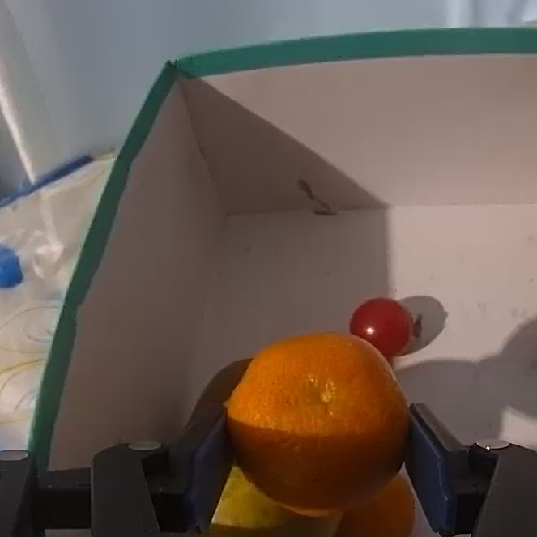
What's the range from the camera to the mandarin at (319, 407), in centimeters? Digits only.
12.4
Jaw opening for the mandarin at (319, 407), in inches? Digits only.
1.5
